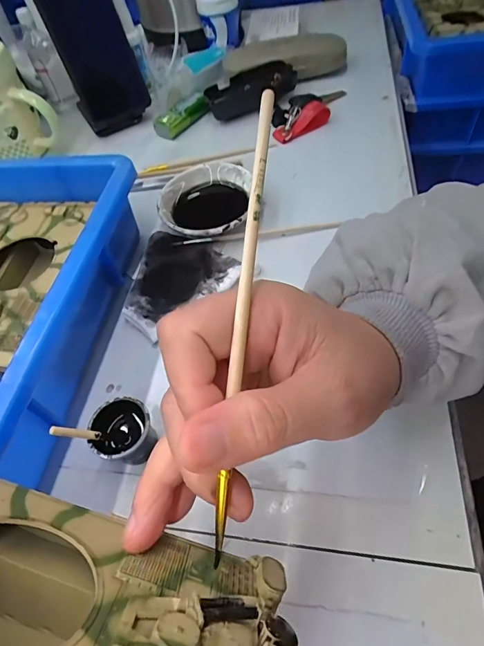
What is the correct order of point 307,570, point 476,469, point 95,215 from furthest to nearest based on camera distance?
point 476,469 → point 95,215 → point 307,570

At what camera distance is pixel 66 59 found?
0.441 m

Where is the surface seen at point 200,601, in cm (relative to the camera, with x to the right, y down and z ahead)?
(-1.3, 8.8, 12.4)

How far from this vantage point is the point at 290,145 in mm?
438

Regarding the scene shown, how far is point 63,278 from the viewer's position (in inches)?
9.96

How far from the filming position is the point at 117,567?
132mm

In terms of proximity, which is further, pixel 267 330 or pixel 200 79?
pixel 200 79

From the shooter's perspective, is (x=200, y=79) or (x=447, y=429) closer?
(x=447, y=429)

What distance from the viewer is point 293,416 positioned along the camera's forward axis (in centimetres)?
12.2

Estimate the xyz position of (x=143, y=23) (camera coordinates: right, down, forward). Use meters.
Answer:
(-0.144, -0.438, 0.573)

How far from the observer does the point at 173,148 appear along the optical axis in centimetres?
46.8

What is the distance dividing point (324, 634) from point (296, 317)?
0.166 meters

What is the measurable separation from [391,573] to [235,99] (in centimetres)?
50.1

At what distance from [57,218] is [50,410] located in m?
0.158

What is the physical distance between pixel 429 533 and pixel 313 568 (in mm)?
66

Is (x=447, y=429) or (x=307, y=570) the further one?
(x=447, y=429)

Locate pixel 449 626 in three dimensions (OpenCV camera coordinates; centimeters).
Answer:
(10.1, 14.7, 18.9)

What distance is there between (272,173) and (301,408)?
1.325 ft

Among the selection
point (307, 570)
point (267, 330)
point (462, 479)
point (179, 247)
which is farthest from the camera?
point (179, 247)

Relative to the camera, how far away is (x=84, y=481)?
0.825ft

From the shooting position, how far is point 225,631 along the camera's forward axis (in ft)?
0.392

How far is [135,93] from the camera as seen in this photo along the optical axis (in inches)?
18.54

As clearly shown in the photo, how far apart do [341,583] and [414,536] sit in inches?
1.86
